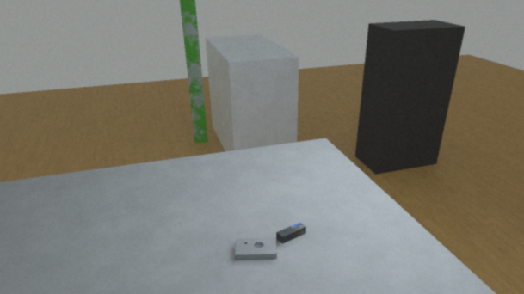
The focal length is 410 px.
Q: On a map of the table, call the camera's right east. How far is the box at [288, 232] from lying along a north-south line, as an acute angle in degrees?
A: 57
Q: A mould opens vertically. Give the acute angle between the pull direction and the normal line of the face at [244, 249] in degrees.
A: 1
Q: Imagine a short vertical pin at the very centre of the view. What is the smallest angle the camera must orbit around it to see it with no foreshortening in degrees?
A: 24
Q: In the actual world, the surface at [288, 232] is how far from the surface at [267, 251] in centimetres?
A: 6
